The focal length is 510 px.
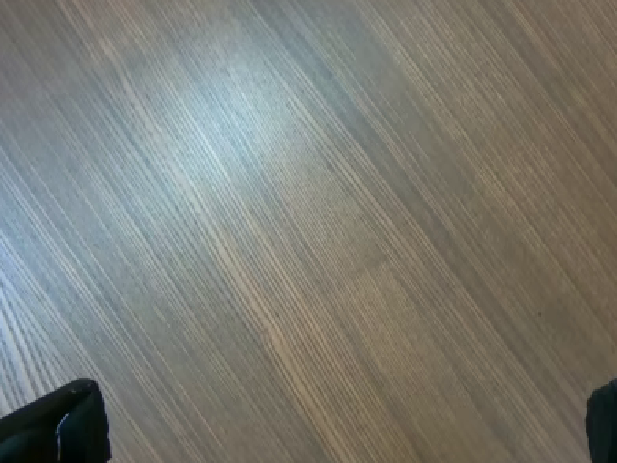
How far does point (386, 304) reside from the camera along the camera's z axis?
1.140ft

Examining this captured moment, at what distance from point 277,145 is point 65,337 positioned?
0.18 meters

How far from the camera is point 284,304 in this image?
1.133 feet

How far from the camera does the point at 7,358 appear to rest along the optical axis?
0.34 meters

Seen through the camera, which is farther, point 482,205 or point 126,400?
point 482,205

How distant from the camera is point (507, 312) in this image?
34.9 centimetres

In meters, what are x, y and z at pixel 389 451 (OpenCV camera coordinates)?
(0.054, 0.145, 0.335)

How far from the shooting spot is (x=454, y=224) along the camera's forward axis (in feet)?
1.17

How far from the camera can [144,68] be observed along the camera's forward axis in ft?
1.19

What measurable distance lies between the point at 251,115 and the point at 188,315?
0.14 metres

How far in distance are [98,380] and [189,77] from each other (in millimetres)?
209

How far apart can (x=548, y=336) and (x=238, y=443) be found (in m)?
0.22

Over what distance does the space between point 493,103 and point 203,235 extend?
9.06 inches

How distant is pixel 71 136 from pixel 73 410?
30.7 cm

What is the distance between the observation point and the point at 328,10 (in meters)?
0.37

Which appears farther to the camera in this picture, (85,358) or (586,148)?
(586,148)

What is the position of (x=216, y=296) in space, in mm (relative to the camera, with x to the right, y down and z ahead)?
(-60, 43, 345)

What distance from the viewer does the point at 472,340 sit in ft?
1.14

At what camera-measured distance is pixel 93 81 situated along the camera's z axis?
0.36 metres

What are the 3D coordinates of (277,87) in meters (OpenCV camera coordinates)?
(-0.021, -0.102, 0.365)

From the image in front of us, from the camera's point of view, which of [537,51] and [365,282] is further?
[537,51]
